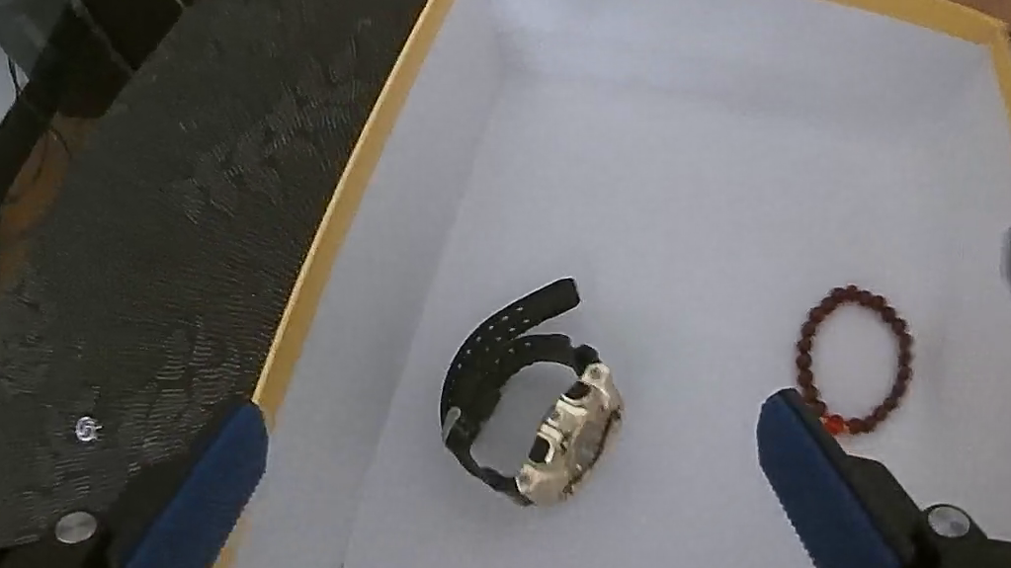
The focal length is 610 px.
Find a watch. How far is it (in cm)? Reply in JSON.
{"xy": [579, 423], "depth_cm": 19.8}
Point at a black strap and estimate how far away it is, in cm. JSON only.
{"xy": [496, 352], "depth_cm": 23.1}
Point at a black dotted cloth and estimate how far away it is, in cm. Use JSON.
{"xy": [145, 302], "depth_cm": 28.7}
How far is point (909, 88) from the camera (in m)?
0.237
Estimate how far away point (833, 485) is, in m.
0.077
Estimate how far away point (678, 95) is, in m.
0.297
